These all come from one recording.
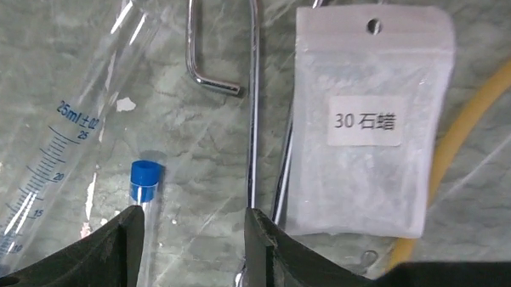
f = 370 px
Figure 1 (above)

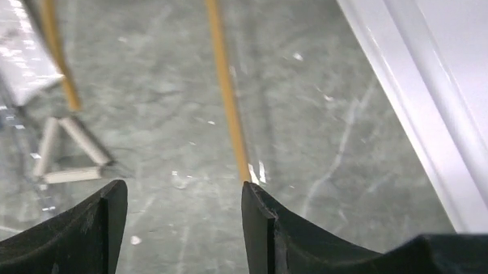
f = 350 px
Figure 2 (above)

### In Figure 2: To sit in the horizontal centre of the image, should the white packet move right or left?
right

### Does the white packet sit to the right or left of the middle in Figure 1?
right

